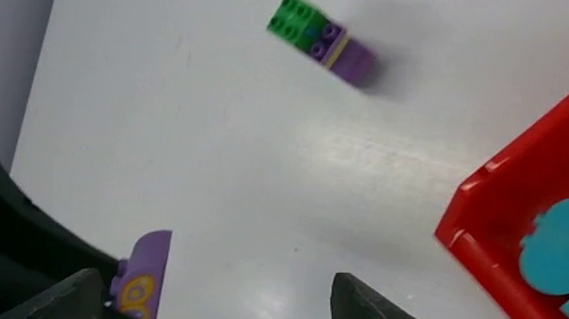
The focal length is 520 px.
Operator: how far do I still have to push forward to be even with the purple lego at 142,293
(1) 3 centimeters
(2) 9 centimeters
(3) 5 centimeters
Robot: 3
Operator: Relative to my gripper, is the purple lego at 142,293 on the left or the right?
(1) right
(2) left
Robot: 2
